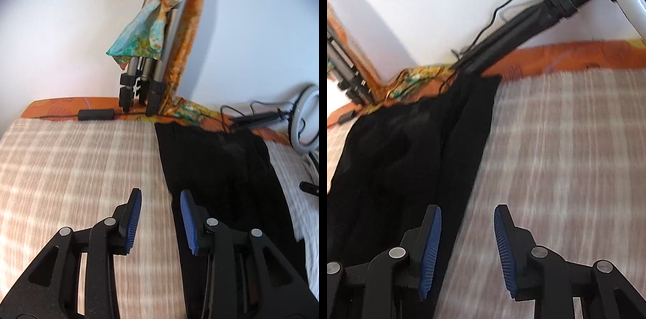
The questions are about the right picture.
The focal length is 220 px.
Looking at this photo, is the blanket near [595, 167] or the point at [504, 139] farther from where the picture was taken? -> the point at [504, 139]
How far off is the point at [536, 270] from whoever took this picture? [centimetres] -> 6.8 cm
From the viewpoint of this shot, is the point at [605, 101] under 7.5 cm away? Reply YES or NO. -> NO
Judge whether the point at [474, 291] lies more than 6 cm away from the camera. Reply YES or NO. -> YES
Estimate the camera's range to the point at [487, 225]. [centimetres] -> 15.8 cm
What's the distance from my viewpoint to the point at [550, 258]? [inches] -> 2.8 in
